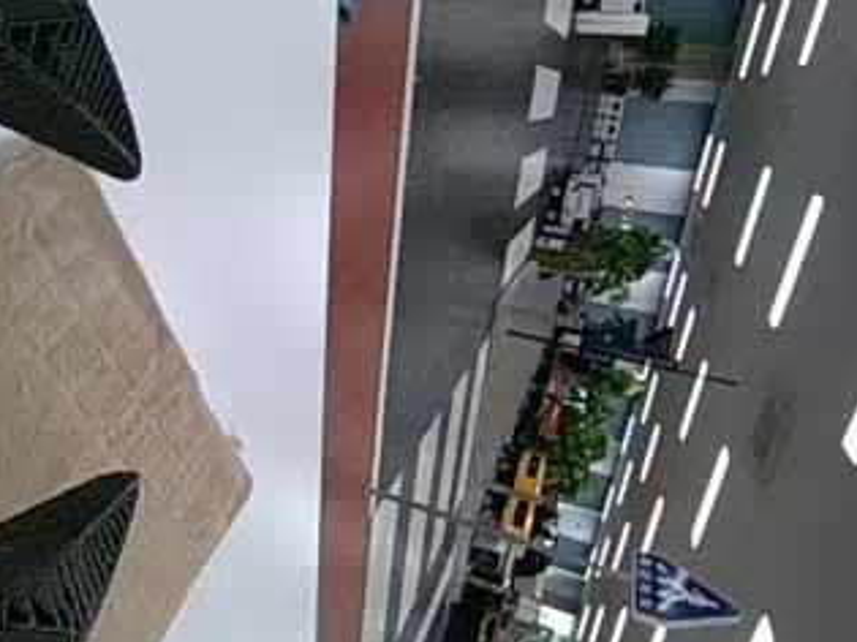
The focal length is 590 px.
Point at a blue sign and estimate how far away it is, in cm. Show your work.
Location: (678, 602)
Edge pixels: (633, 585), (729, 601)
Size in pixels = √((729 − 633)² + (601 − 585)²) = 97 px
Physical size ≈ 46.8 cm
Distance from the camera = focal length × physical size ÷ size in pixels = 590 × 46.8 ÷ 97 = 284.7 cm
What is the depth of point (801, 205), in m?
5.75
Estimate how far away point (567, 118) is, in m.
8.86
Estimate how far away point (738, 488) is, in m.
5.63
